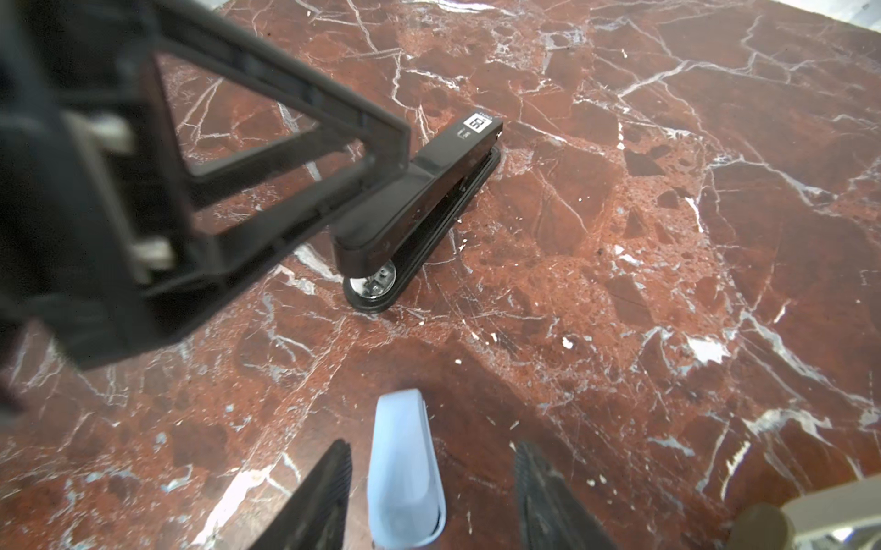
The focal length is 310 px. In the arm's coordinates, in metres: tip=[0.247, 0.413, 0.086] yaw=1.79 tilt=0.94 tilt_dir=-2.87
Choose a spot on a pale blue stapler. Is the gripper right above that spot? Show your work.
Pale blue stapler: pixel (405, 466)
Going straight down, the gripper lands at: (436, 451)
Gap right in the picture ~ -0.012 m
Gap up in the picture ~ -0.004 m
Picture right, in the arm's axes = (cos(yaw), sin(yaw)) = (cos(1.79), sin(1.79)) = (-0.217, 0.976)
Picture up, in the arm's axes = (-sin(yaw), cos(yaw)) = (-0.976, -0.217)
Move = gap right * picture right + gap up * picture up = -0.012 * (-0.217, 0.976) + (-0.004) * (-0.976, -0.217) = (0.007, -0.011) m
New position = tip + move = (0.247, 0.413) + (0.007, -0.011) = (0.254, 0.402) m
Length of the move = sqrt(0.007**2 + (-0.011)**2) = 0.013 m
Lined up (within 0.02 m)? 0.013 < 0.02, so yes
